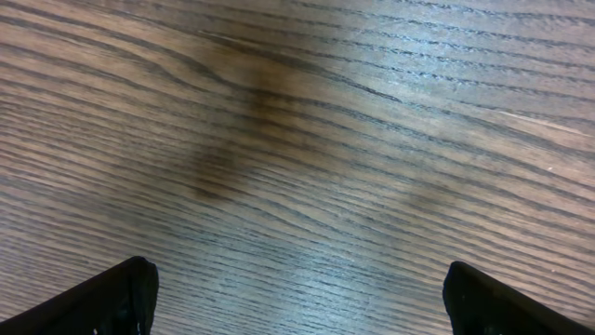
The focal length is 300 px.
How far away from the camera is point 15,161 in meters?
0.121

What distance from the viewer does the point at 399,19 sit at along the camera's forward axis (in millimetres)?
102

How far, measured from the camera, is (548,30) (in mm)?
100

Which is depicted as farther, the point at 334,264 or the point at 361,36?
the point at 334,264

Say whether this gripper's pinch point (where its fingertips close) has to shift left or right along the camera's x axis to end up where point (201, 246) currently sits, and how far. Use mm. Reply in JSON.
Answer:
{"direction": "left", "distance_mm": 40}

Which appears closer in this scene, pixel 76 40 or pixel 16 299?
pixel 76 40

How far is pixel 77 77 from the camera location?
0.112 meters

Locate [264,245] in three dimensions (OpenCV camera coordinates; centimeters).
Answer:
(-1.4, 3.2, 12.5)

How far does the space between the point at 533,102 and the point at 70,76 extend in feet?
0.556

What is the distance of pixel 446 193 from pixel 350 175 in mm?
38

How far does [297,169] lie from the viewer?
11.7 cm

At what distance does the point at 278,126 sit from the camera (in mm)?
113

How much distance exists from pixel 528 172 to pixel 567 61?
4.0 centimetres

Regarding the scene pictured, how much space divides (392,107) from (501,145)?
43mm

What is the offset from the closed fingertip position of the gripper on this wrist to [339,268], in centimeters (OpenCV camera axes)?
(1.8, 0.8, 3.1)

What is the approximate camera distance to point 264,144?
0.115m

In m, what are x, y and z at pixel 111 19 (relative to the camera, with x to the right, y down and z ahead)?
(-0.067, -0.053, 0.106)

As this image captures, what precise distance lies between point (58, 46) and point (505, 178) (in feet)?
0.568

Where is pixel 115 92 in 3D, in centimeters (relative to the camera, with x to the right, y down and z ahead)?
(-6.9, -2.8, 11.3)

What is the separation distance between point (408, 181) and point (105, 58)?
12.2 cm

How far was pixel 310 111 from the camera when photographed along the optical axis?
0.111m

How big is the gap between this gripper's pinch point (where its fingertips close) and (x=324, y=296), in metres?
0.043

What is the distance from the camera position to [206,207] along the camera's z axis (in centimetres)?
12.2

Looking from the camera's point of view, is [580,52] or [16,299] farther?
[16,299]

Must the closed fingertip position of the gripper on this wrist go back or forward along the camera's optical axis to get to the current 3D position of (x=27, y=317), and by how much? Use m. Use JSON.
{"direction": "back", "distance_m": 0.036}
